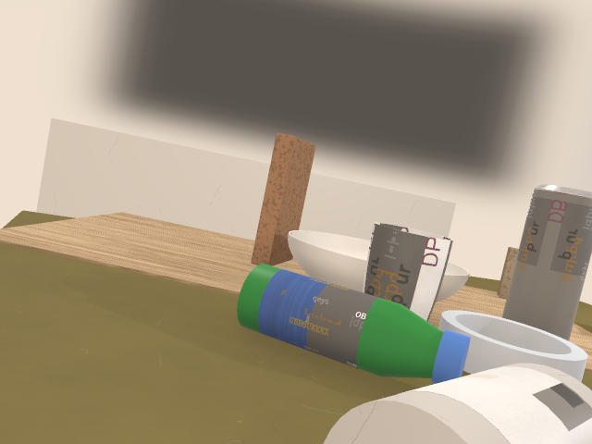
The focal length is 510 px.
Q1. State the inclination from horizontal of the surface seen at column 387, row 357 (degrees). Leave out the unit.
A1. 78

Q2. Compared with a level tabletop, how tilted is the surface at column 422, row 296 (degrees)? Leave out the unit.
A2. 85

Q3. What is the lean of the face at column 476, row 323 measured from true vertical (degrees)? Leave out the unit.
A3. 0

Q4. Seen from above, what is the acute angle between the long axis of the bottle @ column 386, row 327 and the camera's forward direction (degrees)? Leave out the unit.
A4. 66

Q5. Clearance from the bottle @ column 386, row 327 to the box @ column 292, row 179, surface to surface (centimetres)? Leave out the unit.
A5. 18.5

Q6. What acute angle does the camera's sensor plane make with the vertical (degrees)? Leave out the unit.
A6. 5

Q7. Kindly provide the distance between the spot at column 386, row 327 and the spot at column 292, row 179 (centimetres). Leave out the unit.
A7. 29.7

